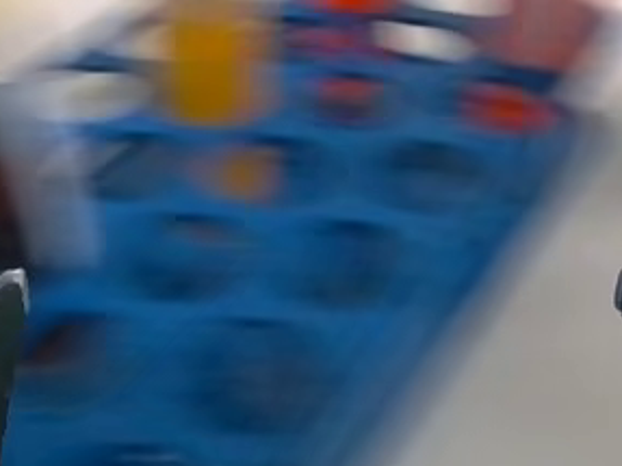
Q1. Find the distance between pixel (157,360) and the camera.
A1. 16.4 centimetres

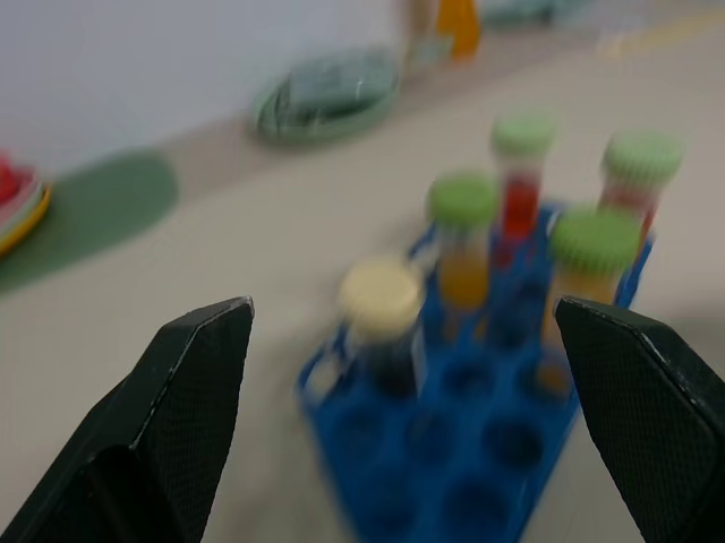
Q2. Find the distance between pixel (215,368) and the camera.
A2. 8.1 centimetres

